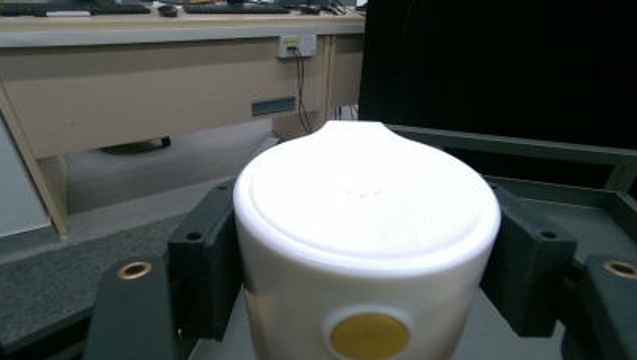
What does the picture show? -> A robot gripper's dark jaws are on either side of a white lidded container with a yellow oval on its front, with a desk in the background.
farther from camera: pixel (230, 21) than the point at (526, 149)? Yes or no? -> yes
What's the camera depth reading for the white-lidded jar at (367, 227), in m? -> 0.067 meters
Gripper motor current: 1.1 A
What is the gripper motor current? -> 1.1 A
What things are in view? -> White container, dark gripper jaws, desk, cables, wall socket box, grey carpet
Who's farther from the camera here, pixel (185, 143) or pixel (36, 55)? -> pixel (185, 143)
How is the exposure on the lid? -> Very bright, nearly washed out
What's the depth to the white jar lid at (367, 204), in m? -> 0.073 meters
